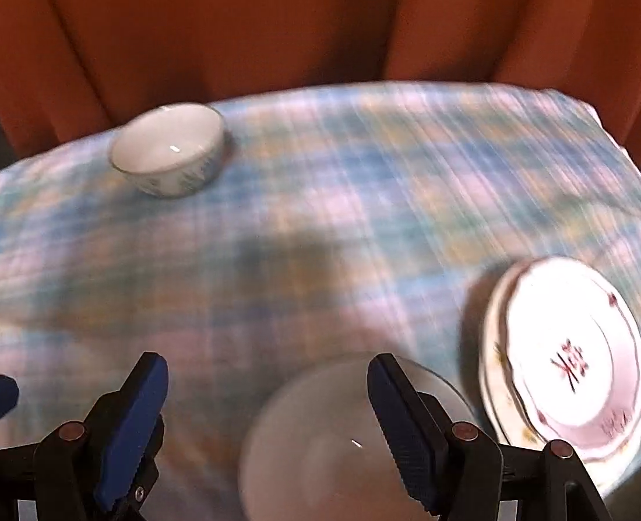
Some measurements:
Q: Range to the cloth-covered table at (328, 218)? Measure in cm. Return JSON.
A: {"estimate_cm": 35.0}
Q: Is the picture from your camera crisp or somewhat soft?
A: Somewhat soft and blurry
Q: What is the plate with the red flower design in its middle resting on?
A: On another plate
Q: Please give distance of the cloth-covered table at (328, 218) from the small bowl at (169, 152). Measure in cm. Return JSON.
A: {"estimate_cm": 19.5}
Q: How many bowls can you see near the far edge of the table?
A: There is one bowl near the far edge.
